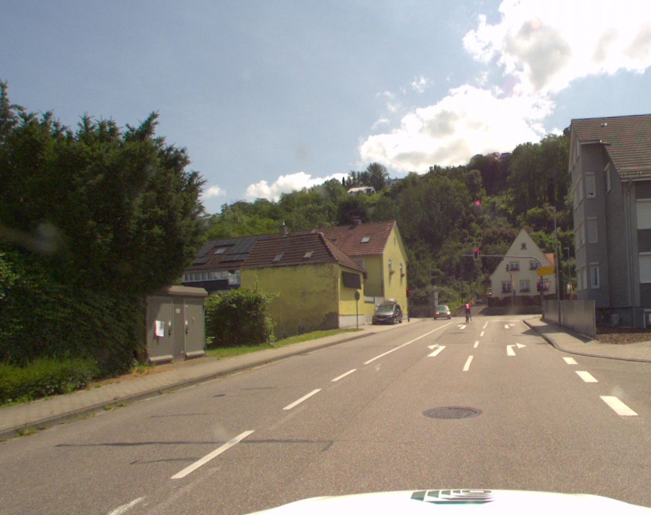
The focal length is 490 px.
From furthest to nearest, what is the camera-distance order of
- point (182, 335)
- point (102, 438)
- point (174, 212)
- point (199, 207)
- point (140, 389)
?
point (182, 335) > point (199, 207) > point (174, 212) > point (140, 389) > point (102, 438)

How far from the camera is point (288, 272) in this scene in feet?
122

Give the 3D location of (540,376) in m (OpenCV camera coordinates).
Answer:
(4.42, 2.39, 9.27)

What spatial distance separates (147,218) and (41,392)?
440 centimetres

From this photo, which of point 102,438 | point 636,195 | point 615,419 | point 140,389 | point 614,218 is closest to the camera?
point 615,419

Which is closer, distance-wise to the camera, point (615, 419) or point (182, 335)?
point (615, 419)

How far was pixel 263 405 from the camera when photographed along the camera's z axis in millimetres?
8416

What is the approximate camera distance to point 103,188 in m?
12.3

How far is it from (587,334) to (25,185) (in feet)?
57.8

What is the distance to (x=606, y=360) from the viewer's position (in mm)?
11446

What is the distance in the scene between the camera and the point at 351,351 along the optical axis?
17.9 m

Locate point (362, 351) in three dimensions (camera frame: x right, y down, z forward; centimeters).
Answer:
(142, 329, 1736)

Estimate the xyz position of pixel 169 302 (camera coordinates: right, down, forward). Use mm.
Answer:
(-4255, 1365, 15720)

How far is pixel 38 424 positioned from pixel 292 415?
3775 mm

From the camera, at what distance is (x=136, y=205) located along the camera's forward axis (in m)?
12.7

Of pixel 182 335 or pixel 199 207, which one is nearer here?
pixel 199 207

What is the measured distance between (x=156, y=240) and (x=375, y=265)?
33220mm

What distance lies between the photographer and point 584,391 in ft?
24.5

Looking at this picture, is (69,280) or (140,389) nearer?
(140,389)

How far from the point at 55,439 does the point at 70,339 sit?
509cm

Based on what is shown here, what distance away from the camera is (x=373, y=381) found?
9985 millimetres

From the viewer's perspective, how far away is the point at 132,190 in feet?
42.2

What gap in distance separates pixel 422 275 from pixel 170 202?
201ft
